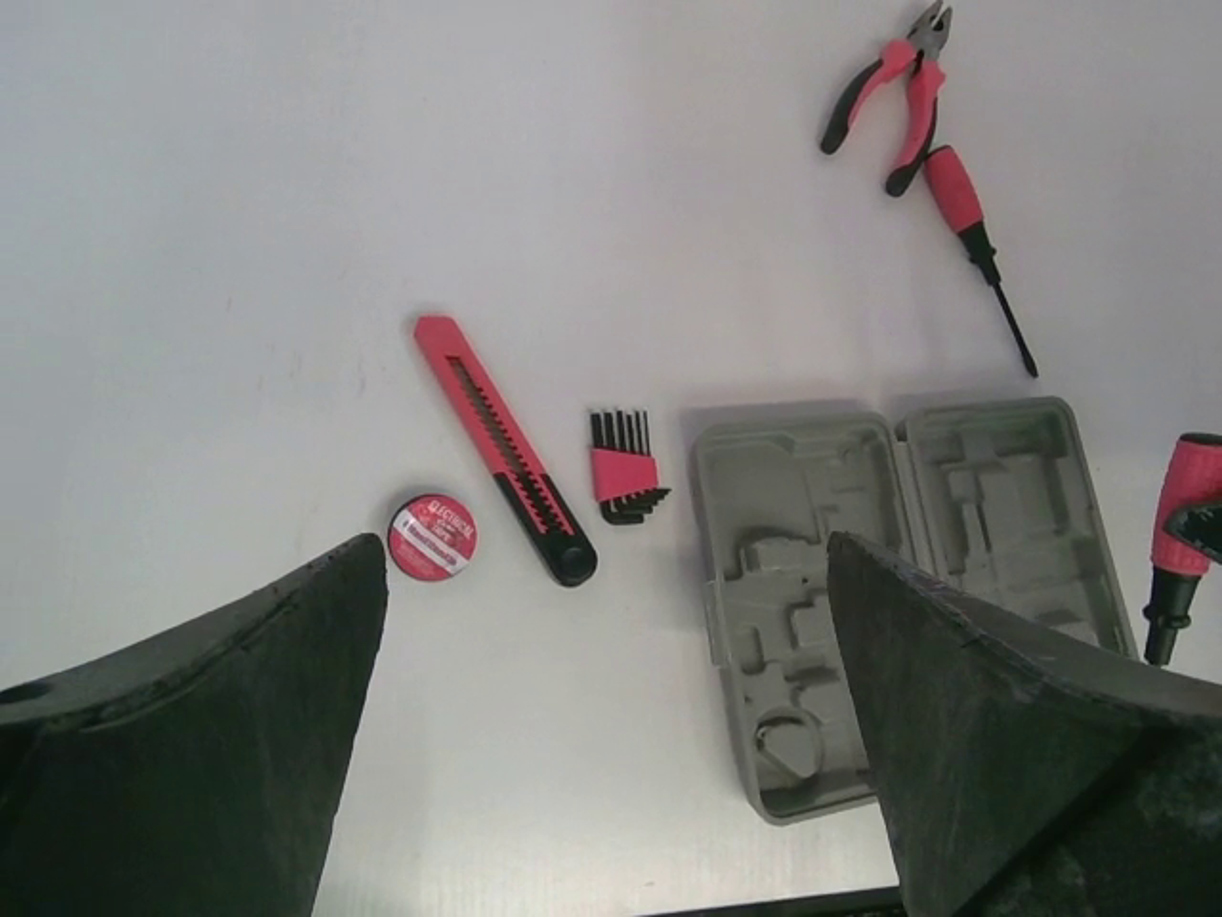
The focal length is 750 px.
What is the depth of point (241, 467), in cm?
35.8
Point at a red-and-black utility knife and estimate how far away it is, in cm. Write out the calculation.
Location: (566, 553)
Edge pixels: (424, 318), (584, 581)
Apparent size = √((584 - 424)² + (581 - 318)²) = 308 px
True size ≈ 15.8 cm
Distance from the camera = focal length · true size / apparent size = 750 · 15.8 / 308 = 38.5 cm
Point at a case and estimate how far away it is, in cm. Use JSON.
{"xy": [1007, 524], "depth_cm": 43.4}
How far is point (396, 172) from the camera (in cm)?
40.9
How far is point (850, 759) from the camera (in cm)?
39.1
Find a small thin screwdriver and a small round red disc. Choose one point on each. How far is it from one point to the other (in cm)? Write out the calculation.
Small thin screwdriver: pixel (948, 180), depth ≈ 48.3 cm
Small round red disc: pixel (430, 539), depth ≈ 36.1 cm
Difference in the image plane ≈ 37.9 cm
Depth difference = 48.3 - 36.1 = 12.2 cm
Total distance = √(difference in the image plane² + depth difference²) = √(37.9² + 12.2²) = 39.8 cm
